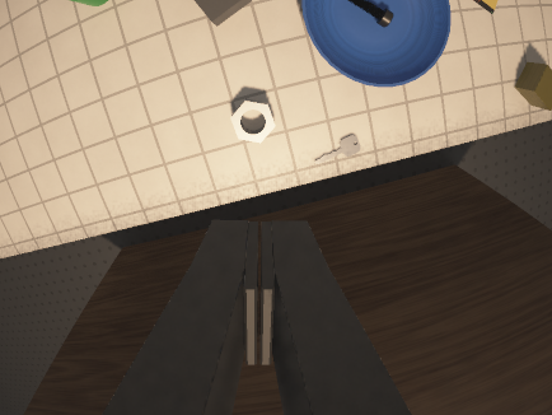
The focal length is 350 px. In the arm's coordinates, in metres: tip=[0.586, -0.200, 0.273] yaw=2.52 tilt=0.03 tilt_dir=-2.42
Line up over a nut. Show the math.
Nut: pixel (252, 133)
Going straight down, the gripper lands at: (259, 108)
Error right in the picture ≈ -0.006 m
Error up in the picture ≈ -0.022 m
Picture right, in the arm's axes = (cos(yaw), sin(yaw)) = (cos(2.52), sin(2.52)) = (-0.813, 0.582)
Picture up, in the arm's axes = (-sin(yaw), cos(yaw)) = (-0.582, -0.813)
Move = error right × picture right + error up × picture up = -0.006 × (-0.813, 0.582) + (-0.022) × (-0.582, -0.813) = (0.018, 0.014) m
Target = tip + move = (0.586, -0.200) + (0.018, 0.014) = (0.604, -0.186) m
Length of the move = √(0.018² + 0.014²) = 0.023 m
Lined up to begin with (within 0.02 m)? 0.023 ≥ 0.02, so no
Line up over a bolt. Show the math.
Bolt: pixel (372, 9)
Going straight down, the gripper lands at: (259, 108)
Error right in the picture ≈ 0.108 m
Error up in the picture ≈ 0.107 m
Picture right, in the arm's axes = (cos(yaw), sin(yaw)) = (cos(2.52), sin(2.52)) = (-0.813, 0.582)
Picture up, in the arm's axes = (-sin(yaw), cos(yaw)) = (-0.582, -0.813)
Move = error right × picture right + error up × picture up = 0.108 × (-0.813, 0.582) + 0.107 × (-0.582, -0.813) = (-0.150, -0.024) m
Target = tip + move = (0.586, -0.200) + (-0.150, -0.024) = (0.436, -0.224) m
Length of the move = √((-0.150)² + (-0.024)²) = 0.152 m
Lined up to begin with (within 0.02 m)? 0.152 ≥ 0.02, so no
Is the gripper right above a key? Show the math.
Key: pixel (344, 148)
Going straight down, the gripper lands at: (259, 108)
Error right in the picture ≈ 0.090 m
Error up in the picture ≈ -0.039 m
Picture right, in the arm's axes = (cos(yaw), sin(yaw)) = (cos(2.52), sin(2.52)) = (-0.813, 0.582)
Picture up, in the arm's axes = (-sin(yaw), cos(yaw)) = (-0.582, -0.813)
Move = error right × picture right + error up × picture up = 0.090 × (-0.813, 0.582) + (-0.039) × (-0.582, -0.813) = (-0.050, 0.084) m
Target = tip + move = (0.586, -0.200) + (-0.050, 0.084) = (0.536, -0.116) m
Length of the move = √((-0.050)² + 0.084²) = 0.098 m
Lined up (within 0.02 m)? 0.098 ≥ 0.02, so no
